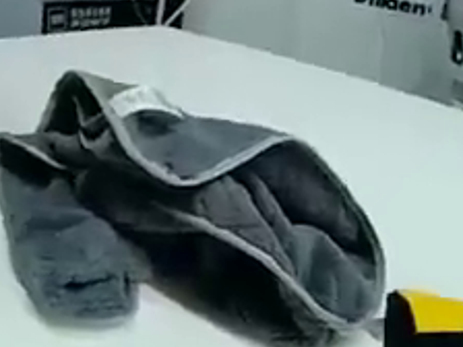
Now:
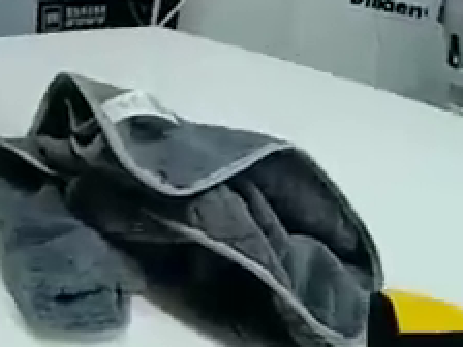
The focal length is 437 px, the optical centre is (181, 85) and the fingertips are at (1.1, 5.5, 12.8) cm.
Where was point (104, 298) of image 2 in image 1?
[112, 286]
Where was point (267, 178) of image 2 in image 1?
[270, 170]
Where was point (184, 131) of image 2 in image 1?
[189, 125]
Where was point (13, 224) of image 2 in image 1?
[23, 217]
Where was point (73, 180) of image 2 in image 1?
[82, 173]
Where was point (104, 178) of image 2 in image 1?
[112, 171]
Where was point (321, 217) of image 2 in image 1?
[323, 208]
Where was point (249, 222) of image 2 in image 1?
[253, 212]
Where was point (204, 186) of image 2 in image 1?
[209, 177]
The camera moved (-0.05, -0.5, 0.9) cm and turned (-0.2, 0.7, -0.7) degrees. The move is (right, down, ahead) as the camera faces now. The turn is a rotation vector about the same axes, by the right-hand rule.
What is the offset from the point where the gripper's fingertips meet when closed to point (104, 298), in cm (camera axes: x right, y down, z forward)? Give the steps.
Same point in image 1: (112, 286)
Lens distortion: too large to triangulate
Depth by eye ≈ 22.8 cm
Right of the camera ≈ -4.4 cm
Down from the camera ≈ 12.3 cm
From the fingertips = (right, down, depth) - fingertips = (-4.4, 12.3, 22.8) - (1.1, 5.5, 12.8) = (-5.5, 6.8, 10.0) cm
Would closing now pinch that exact spot? no
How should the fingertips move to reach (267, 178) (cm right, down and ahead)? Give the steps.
Same point in image 1: (270, 170)
Lens distortion: small
Corrected for the turn = (270, 170) rotated by (0.2, -0.7, 0.7) degrees = (263, 169)
Disparity in y = 169 - 178 = -9 px, too small to triangulate
Depth by eye ≈ 29.6 cm
Right of the camera ≈ 6.0 cm
Down from the camera ≈ 6.5 cm
From the fingertips = (right, down, depth) - fingertips = (6.0, 6.5, 29.6) - (1.1, 5.5, 12.8) = (4.9, 1.0, 16.8) cm
Would closing now pinch that exact spot? no
